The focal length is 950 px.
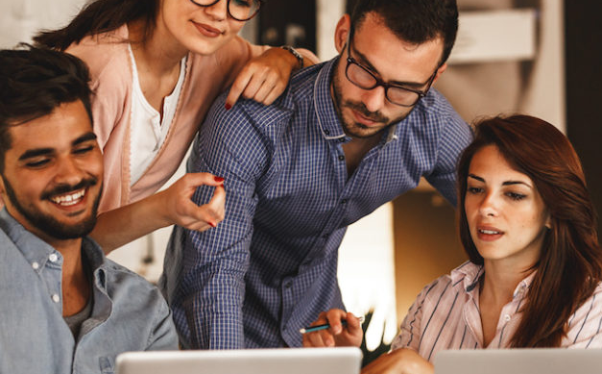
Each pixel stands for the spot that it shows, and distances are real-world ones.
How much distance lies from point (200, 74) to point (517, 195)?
81 centimetres

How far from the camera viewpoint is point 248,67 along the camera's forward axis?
7.12 ft

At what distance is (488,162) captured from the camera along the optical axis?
2.03m

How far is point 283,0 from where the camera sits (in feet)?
14.1

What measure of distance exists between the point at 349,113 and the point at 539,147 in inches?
16.1

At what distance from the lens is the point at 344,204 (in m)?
2.30

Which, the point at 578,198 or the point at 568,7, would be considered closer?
the point at 578,198

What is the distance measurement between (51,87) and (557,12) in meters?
3.29

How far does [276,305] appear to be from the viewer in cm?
242

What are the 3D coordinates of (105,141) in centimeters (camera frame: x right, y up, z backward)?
(-44, 10, -211)

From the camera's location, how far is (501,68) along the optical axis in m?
4.55

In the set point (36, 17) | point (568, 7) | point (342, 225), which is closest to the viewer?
point (342, 225)

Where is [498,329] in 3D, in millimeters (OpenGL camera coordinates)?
(412, -296, -1988)

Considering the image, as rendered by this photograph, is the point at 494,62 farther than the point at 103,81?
Yes

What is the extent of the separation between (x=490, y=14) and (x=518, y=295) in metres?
2.81

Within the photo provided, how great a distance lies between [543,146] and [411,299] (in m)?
2.82

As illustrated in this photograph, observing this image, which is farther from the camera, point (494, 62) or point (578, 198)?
point (494, 62)

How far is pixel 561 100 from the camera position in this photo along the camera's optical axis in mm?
4472

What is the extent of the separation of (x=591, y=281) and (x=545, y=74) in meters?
2.70

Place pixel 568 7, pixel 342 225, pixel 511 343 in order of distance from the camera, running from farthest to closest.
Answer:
pixel 568 7 > pixel 342 225 > pixel 511 343

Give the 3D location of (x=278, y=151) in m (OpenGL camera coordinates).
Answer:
(-0.05, 0.08, -2.18)

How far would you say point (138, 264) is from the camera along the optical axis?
366 centimetres

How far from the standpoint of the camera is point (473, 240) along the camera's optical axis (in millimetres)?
2090
